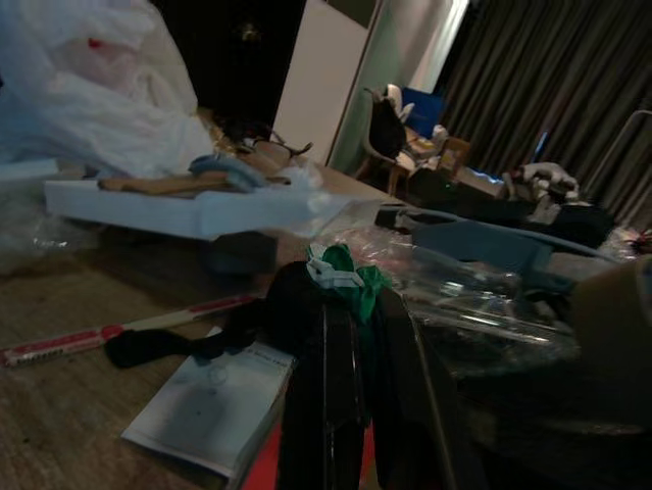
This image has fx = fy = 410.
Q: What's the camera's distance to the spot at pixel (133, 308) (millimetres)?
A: I'd say 244 millimetres.
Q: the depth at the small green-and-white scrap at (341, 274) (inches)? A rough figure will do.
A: Roughly 4 inches from the viewpoint.
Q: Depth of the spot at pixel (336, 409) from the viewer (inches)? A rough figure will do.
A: 3 inches, roughly.
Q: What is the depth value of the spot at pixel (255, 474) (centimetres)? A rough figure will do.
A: About 17 centimetres.
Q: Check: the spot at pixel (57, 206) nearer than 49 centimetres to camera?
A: yep
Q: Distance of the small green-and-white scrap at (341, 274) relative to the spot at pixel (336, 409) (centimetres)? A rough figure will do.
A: Roughly 4 centimetres.
